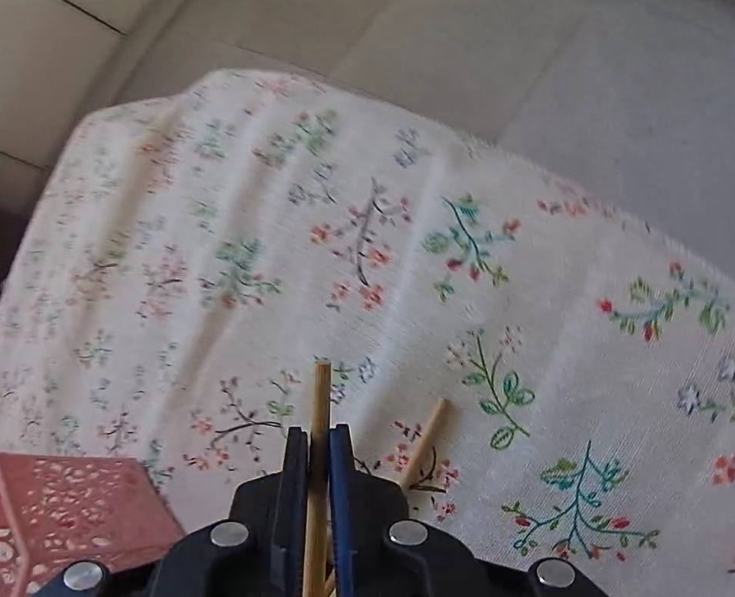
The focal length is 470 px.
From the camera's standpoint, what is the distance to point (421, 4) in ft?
1.958

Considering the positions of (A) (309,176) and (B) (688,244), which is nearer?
(A) (309,176)

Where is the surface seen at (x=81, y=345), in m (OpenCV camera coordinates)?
(-0.228, 0.035, 0.327)

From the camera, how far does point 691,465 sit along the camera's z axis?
0.415 feet

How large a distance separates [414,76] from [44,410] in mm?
572

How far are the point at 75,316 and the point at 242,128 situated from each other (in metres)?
0.207

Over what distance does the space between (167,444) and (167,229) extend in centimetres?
14.6

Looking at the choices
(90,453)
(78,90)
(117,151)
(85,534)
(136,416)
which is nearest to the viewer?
(85,534)

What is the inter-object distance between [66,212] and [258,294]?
0.981 ft

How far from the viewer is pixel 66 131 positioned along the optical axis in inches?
38.88

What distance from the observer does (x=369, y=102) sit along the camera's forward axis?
24.6cm

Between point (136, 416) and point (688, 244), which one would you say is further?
point (688, 244)

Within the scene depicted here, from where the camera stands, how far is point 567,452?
0.151 m

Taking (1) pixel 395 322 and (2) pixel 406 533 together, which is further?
(1) pixel 395 322

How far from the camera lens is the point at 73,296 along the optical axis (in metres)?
0.338

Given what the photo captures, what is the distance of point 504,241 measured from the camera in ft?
0.594

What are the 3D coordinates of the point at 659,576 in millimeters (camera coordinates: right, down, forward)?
(106, 93, 120)

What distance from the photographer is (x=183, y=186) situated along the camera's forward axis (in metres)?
0.306

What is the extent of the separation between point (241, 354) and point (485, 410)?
12.9 cm

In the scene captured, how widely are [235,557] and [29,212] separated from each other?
1330mm

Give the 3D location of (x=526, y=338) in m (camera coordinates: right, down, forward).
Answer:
(0.060, 0.014, 0.170)

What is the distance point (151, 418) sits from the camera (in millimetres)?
263

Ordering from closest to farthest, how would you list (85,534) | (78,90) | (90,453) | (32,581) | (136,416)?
(32,581) < (85,534) < (136,416) < (90,453) < (78,90)
